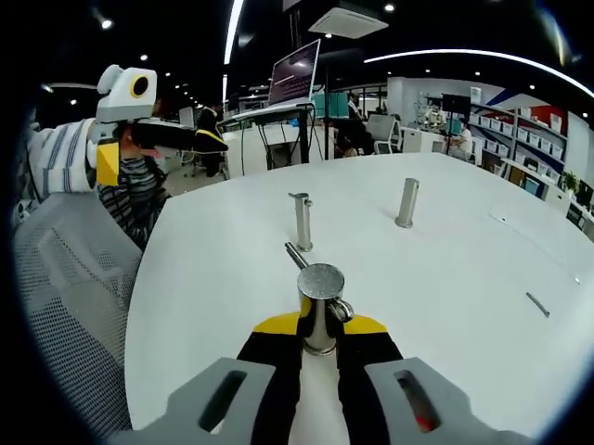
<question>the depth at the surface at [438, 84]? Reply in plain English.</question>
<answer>Seen from the camera, the surface at [438, 84] lies at a depth of 336.1 cm.</answer>
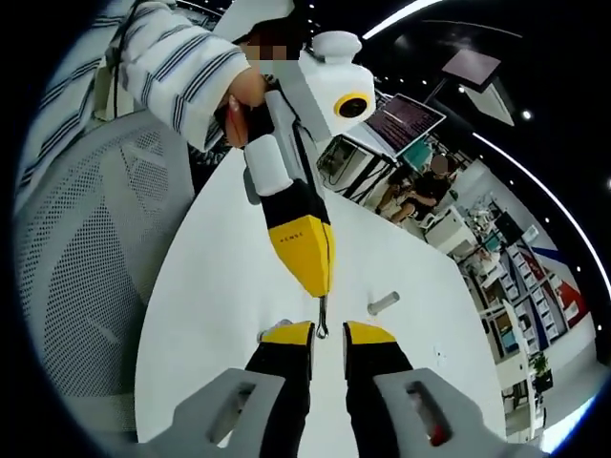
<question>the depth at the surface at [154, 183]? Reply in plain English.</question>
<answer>Seen from the camera, the surface at [154, 183] lies at a depth of 20.3 cm.</answer>
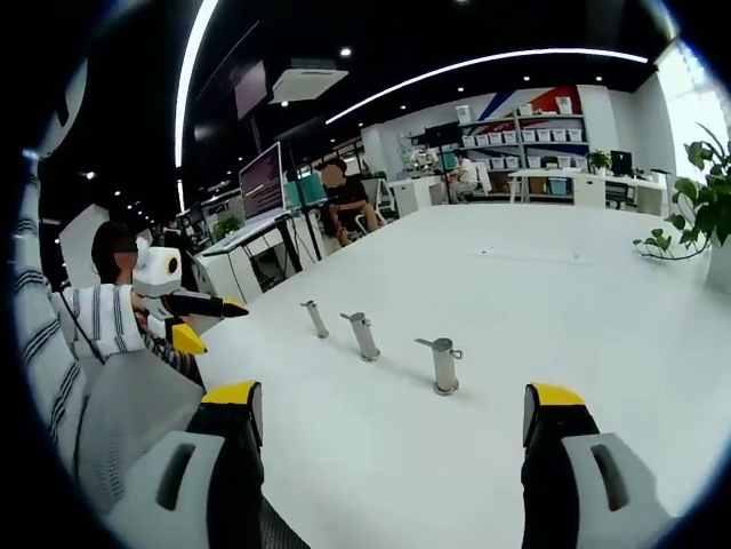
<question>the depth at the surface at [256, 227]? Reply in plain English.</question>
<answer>Seen from the camera, the surface at [256, 227] lies at a depth of 65.5 cm.</answer>
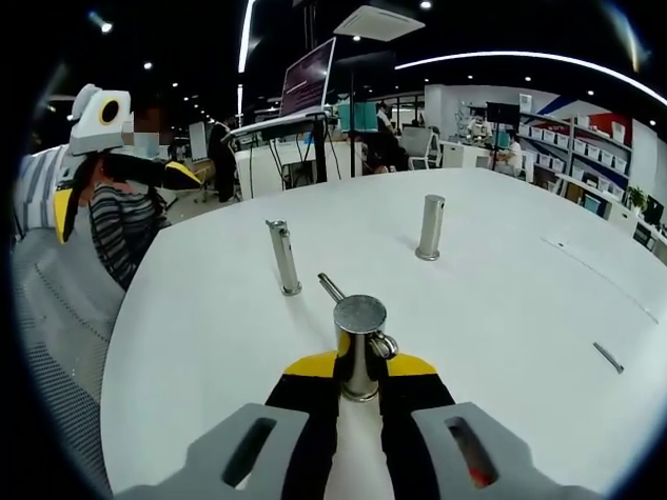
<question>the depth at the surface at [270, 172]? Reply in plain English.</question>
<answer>Seen from the camera, the surface at [270, 172] lies at a depth of 171.4 cm.</answer>
